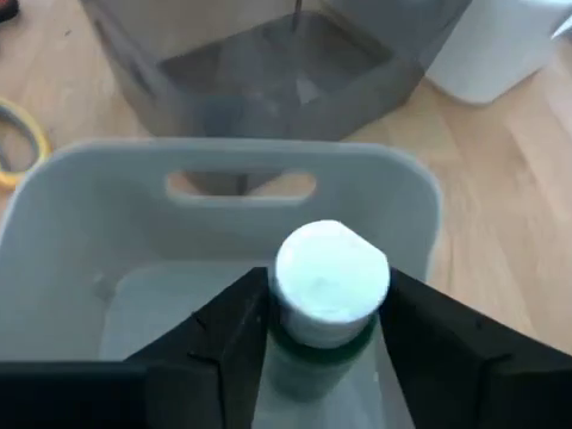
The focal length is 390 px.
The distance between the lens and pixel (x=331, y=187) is 15.2cm.
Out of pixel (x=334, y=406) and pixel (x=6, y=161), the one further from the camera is pixel (x=6, y=161).
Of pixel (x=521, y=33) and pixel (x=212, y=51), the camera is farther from pixel (x=212, y=51).
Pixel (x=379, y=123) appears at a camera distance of 26.5cm.
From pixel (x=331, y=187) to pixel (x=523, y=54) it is 18.9cm.
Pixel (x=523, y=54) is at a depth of 24.7cm.
